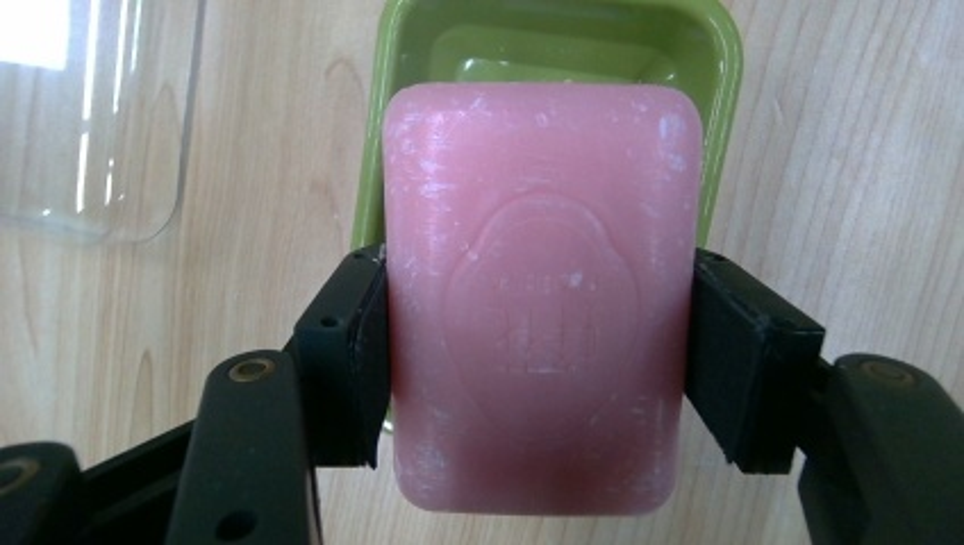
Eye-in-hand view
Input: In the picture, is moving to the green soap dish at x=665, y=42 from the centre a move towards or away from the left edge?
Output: Away from
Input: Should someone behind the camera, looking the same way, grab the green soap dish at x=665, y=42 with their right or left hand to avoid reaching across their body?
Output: Right
